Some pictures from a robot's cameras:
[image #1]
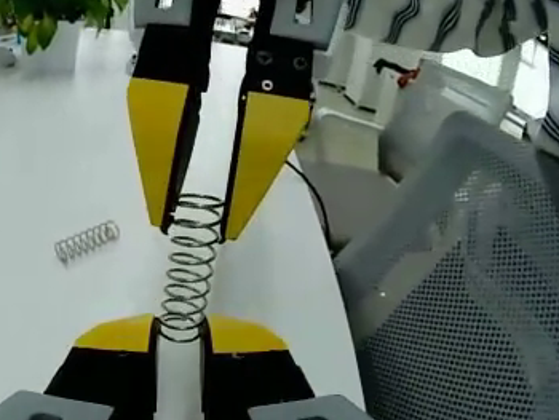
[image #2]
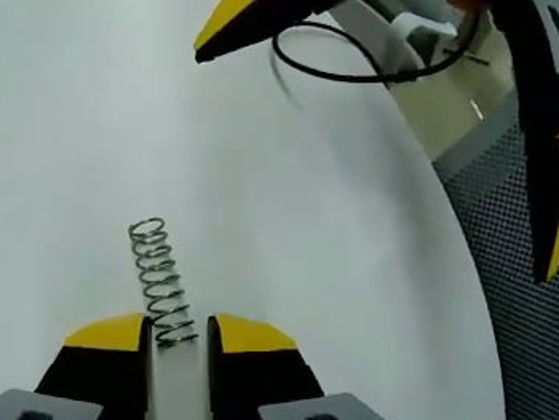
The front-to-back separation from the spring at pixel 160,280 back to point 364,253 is 3.7 centimetres.
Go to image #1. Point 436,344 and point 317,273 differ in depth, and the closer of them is point 436,344.
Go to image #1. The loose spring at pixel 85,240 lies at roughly 22.3 centimetres from the camera.
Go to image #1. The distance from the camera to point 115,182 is 30.9 centimetres.
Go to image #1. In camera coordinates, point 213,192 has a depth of 34.4 centimetres.
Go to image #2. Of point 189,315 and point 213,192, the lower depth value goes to point 189,315.
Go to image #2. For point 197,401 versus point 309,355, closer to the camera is point 197,401.
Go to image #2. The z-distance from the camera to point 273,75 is 21.3 centimetres.
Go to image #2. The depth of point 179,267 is 13.5 centimetres.
